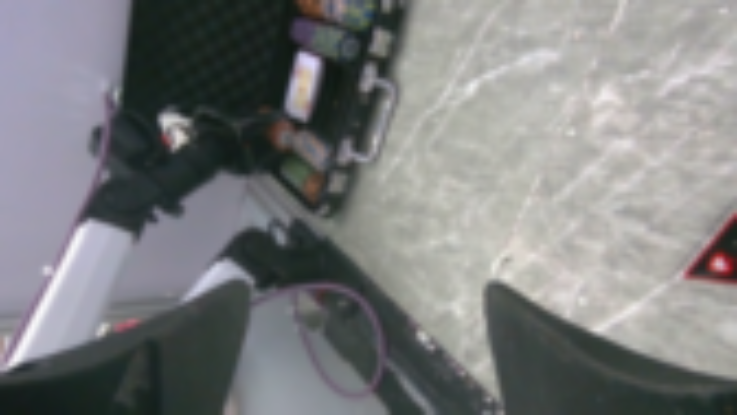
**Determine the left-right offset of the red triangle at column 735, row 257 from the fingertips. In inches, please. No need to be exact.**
9 inches right

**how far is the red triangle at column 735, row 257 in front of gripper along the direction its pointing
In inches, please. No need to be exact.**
3 inches

